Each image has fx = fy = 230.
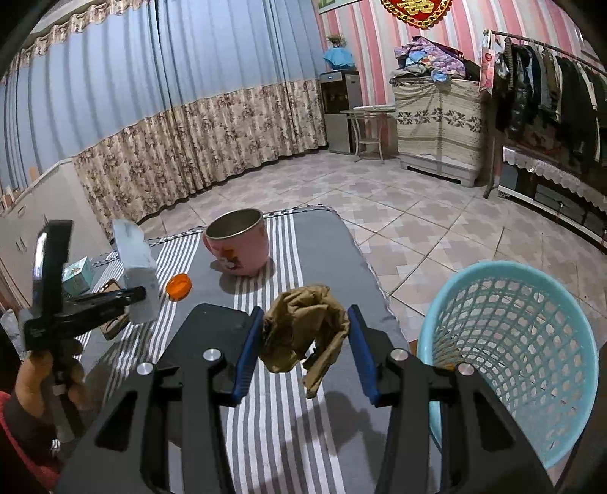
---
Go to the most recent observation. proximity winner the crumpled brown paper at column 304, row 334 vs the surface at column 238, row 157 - The crumpled brown paper at column 304, row 334.
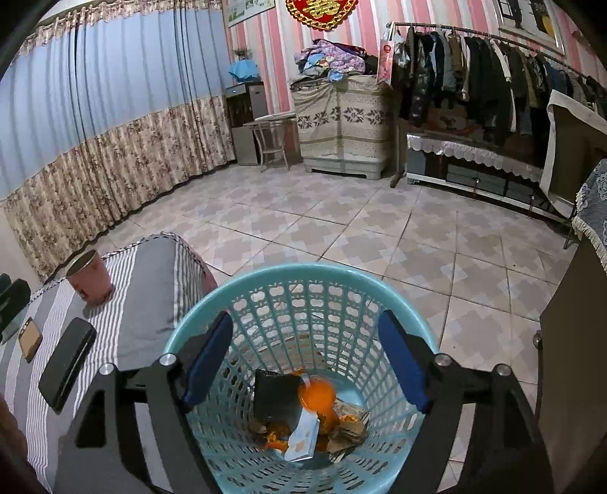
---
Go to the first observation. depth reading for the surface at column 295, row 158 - 2.71 metres.
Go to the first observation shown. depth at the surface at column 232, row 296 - 0.28 metres.
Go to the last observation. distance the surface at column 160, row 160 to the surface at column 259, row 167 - 1.16 metres.
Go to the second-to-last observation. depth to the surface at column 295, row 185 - 1.94 metres.
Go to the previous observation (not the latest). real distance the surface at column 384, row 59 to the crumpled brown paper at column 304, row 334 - 2.80 metres.
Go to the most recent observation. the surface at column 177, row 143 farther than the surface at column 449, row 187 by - 0.59 metres.
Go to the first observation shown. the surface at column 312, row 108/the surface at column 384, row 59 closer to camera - The surface at column 384, row 59.
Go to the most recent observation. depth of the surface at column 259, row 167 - 2.52 metres.
